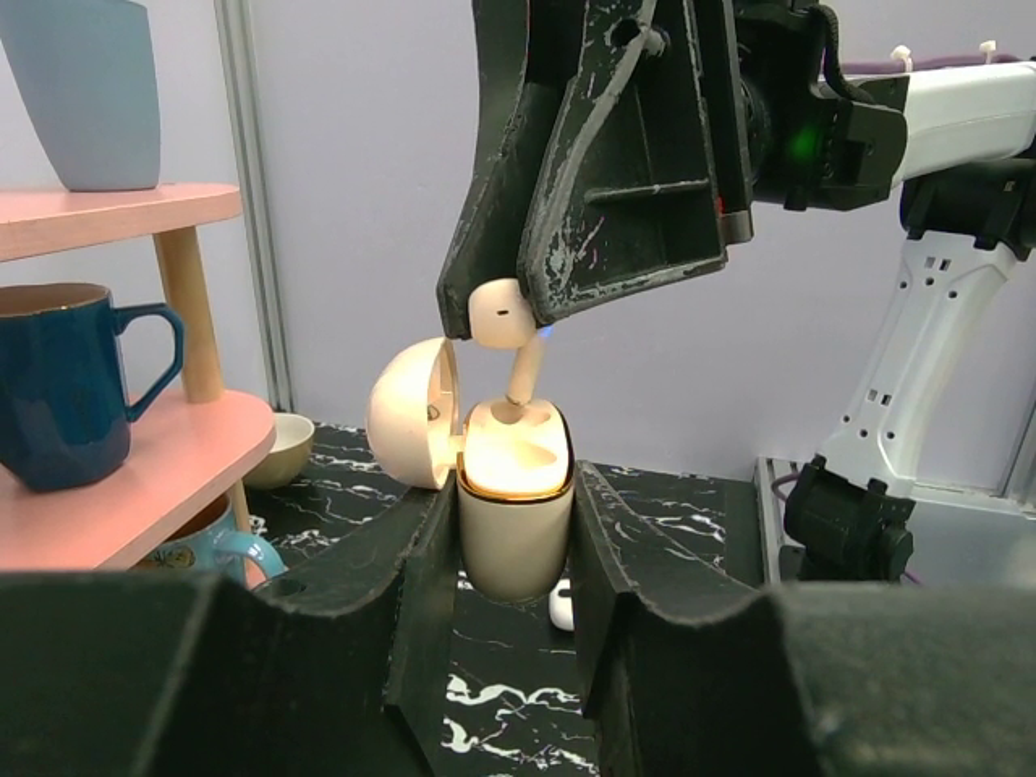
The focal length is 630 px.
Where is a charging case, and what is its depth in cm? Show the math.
Position in the image: (509, 452)
Edge pixels: (402, 352), (564, 560)
Apparent size = √((564 - 402)² + (560 - 352)²) = 264 px
True size ≈ 5.1 cm
Distance from the camera = focal length · true size / apparent size = 630 · 5.1 / 264 = 12.2 cm
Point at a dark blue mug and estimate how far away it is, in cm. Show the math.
Position in the image: (67, 413)
Edge pixels: (92, 285), (92, 483)
Apparent size = 483 - 285 = 198 px
True size ≈ 12.1 cm
Distance from the camera = focal length · true size / apparent size = 630 · 12.1 / 198 = 38.5 cm
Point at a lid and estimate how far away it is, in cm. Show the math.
Position in the image: (411, 408)
Edge pixels: (409, 348), (416, 486)
Apparent size = √((416 - 409)² + (486 - 348)²) = 138 px
True size ≈ 2.6 cm
Distance from the camera = focal length · true size / apparent size = 630 · 2.6 / 138 = 11.9 cm
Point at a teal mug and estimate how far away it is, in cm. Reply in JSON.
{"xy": [211, 543], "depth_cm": 43.3}
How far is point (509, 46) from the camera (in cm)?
17.5
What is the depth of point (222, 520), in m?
0.442
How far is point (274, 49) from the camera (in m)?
0.825
